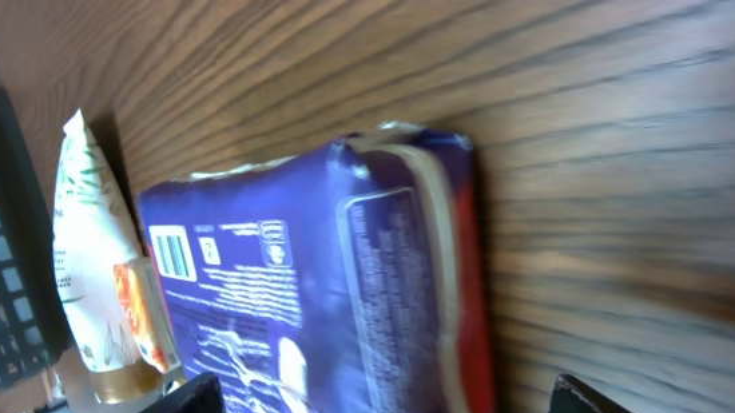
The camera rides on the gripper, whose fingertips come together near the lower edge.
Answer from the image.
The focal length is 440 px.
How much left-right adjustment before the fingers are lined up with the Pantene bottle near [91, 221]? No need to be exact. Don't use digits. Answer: left by twenty centimetres
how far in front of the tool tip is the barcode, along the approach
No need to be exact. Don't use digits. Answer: six centimetres
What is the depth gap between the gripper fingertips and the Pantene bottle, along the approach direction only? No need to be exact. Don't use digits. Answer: twenty centimetres
